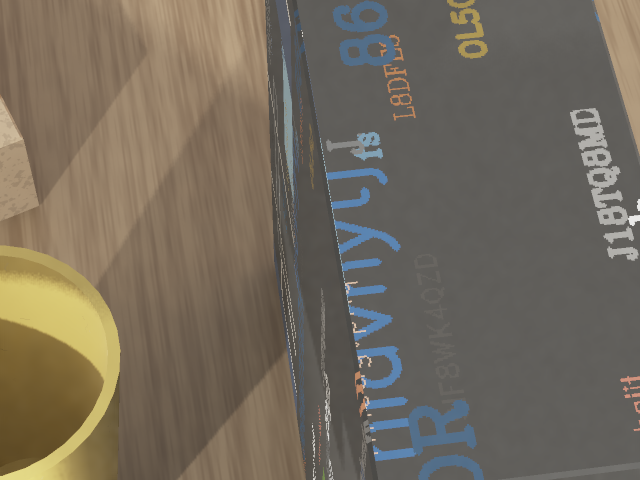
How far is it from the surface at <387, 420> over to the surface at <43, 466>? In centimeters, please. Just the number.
12.8
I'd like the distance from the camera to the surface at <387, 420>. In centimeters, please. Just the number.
29.8
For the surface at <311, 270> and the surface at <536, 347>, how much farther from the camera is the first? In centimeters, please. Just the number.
7.8
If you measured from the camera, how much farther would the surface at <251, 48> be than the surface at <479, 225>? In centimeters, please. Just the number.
27.4
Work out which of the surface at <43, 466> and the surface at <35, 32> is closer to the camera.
surface at <43, 466>
